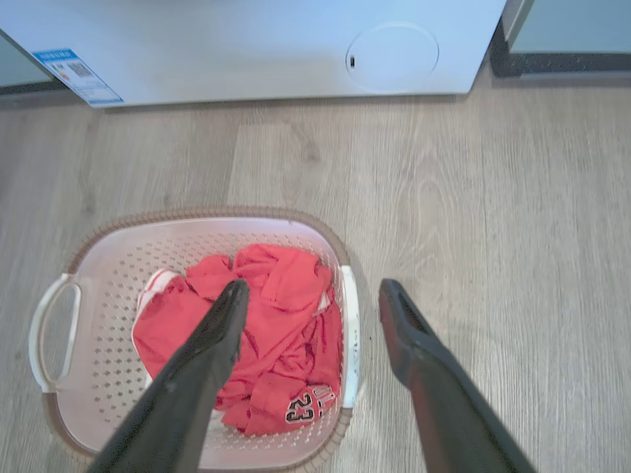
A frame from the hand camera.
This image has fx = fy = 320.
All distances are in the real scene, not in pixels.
Input: Measure the straight-line distance from point 566,356 to point 359,195. No need to be exact.
Output: Roughly 31 centimetres in a straight line.
Input: So is the basket near 119,263 further from the camera than 45 centimetres, would you say? (Y/N)
It may not be in the frame, in which case answer null.
Output: N.
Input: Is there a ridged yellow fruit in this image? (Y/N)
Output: N.
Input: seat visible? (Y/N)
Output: N.
